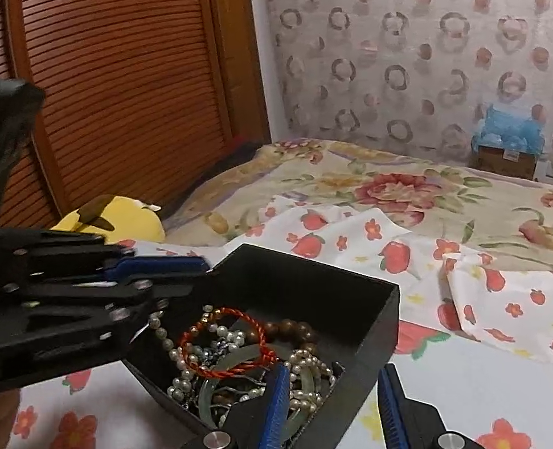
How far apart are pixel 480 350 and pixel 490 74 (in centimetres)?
181.6

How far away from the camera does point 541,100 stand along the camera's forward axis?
134.6 centimetres

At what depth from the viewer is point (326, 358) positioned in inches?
8.73

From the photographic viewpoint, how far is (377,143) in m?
2.04

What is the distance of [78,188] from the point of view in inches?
34.42

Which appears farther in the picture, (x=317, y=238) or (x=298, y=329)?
(x=317, y=238)

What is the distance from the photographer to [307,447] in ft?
0.44

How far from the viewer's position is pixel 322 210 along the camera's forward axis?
0.93 metres

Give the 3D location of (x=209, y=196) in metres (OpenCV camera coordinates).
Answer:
(-0.210, -0.090, 1.084)

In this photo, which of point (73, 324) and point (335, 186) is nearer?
point (73, 324)

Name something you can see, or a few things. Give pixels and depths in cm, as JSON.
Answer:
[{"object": "bed", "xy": [450, 201], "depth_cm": 95.3}, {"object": "louvered wooden wardrobe door", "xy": [108, 53], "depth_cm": 86.6}]

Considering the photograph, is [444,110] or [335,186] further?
[444,110]

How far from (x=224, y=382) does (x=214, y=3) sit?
52.55 inches

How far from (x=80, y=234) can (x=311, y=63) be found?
2.11m

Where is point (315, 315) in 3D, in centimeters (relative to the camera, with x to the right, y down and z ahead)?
(2.7, 6.4, 23.9)

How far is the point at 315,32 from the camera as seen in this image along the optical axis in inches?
74.51

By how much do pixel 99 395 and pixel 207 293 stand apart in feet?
0.42

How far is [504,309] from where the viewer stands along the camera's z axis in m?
0.52
